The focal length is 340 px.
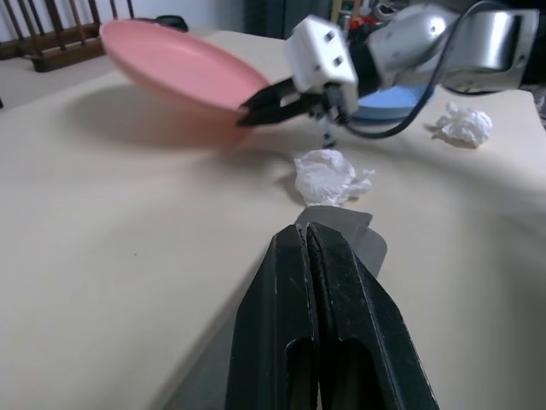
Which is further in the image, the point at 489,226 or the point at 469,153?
the point at 469,153

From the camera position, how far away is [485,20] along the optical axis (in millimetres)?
256

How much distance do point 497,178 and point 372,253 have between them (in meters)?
0.209

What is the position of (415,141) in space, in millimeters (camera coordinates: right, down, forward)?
(163, -75, 385)

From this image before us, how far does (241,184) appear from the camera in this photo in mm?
301

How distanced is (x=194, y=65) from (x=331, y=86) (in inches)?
8.67

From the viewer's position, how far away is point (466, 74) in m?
0.279

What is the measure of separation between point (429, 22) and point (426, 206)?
0.149 meters

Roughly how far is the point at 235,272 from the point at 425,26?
241 mm

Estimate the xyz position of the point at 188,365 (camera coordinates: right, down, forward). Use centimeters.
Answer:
(-4.5, 8.4, 17.4)

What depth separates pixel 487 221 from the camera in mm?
281

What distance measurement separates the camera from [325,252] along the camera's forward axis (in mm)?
74

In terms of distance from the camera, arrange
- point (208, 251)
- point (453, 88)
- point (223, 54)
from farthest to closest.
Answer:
1. point (223, 54)
2. point (453, 88)
3. point (208, 251)

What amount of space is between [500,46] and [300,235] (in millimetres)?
277

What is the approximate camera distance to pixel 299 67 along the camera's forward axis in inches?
9.97

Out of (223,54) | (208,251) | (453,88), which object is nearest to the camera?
(208,251)

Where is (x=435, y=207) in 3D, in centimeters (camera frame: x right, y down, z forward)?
(14.0, 0.2, 29.1)

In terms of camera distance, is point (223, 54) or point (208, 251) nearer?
point (208, 251)

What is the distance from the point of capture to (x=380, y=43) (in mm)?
275

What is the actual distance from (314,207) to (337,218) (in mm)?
19

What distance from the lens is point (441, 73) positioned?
27.4 centimetres

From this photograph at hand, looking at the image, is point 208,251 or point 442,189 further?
point 442,189

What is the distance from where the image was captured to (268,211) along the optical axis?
27.5 centimetres
